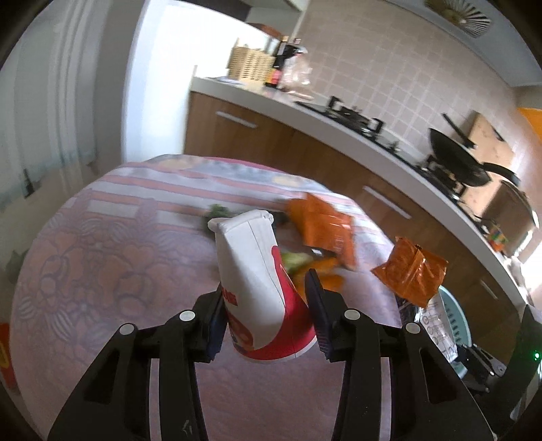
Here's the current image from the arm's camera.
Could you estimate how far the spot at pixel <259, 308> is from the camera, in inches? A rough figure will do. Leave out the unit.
3
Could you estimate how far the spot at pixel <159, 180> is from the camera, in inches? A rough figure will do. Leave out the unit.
10
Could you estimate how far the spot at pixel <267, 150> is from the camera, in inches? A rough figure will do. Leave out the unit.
22
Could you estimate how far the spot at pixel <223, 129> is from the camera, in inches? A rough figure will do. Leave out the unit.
23
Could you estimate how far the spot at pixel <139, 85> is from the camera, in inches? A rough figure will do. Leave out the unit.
15
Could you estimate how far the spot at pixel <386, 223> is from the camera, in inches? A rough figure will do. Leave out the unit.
19
